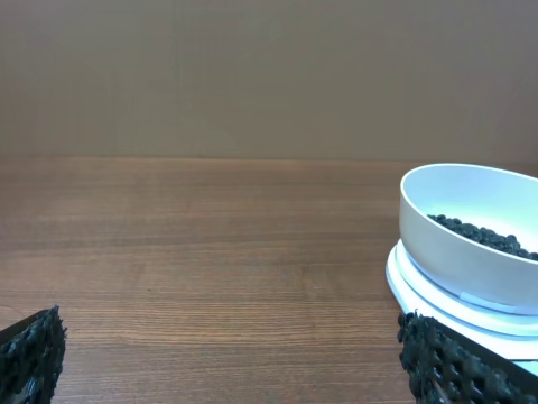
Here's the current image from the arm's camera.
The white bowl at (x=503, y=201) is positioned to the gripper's right.
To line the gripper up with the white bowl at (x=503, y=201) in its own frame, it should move 264 mm to the right and 86 mm down.
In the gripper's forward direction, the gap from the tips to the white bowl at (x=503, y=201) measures 257 mm.
